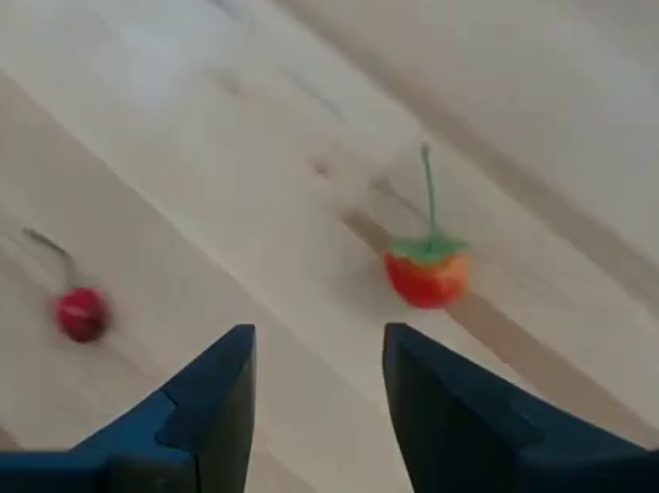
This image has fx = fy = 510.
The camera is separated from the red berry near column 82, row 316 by 196 mm.
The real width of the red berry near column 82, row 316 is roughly 19 mm.
